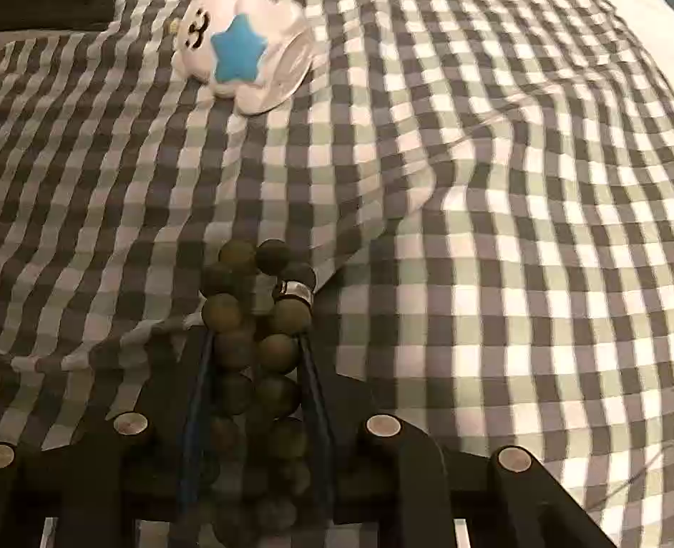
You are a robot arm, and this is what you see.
From the lens, point (306, 82) is about 18.8 cm away.
From the viewpoint of this photo, point (225, 191) is 16.3 cm away.
In camera coordinates, point (492, 253) has a depth of 15.3 cm.
The picture puts point (373, 261) at a depth of 15.1 cm.
In this image, the depth of point (342, 284) is roughly 14.6 cm.
